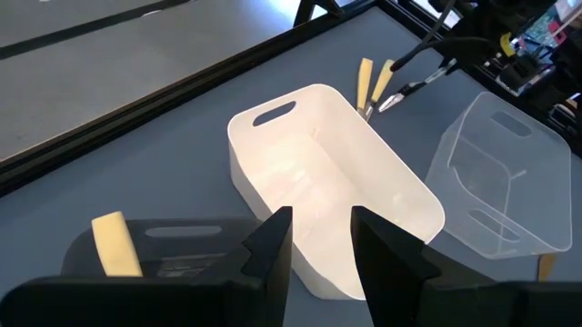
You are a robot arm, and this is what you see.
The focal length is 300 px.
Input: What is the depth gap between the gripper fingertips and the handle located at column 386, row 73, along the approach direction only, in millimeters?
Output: 410 mm.
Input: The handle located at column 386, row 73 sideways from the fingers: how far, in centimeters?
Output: Right 14.1 cm.
